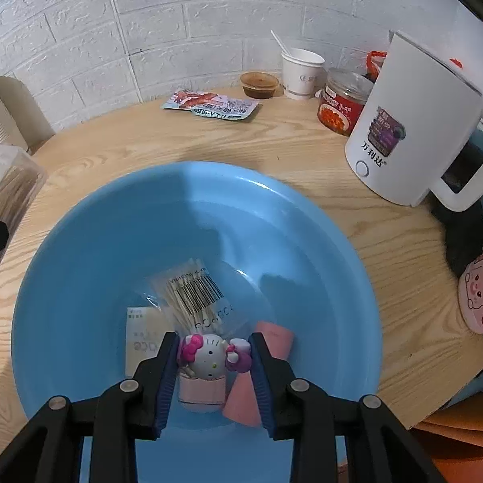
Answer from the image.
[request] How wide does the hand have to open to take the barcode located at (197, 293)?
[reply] 35 millimetres
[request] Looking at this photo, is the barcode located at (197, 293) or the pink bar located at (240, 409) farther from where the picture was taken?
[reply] the barcode
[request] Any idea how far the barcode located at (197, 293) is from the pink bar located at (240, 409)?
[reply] 108 millimetres
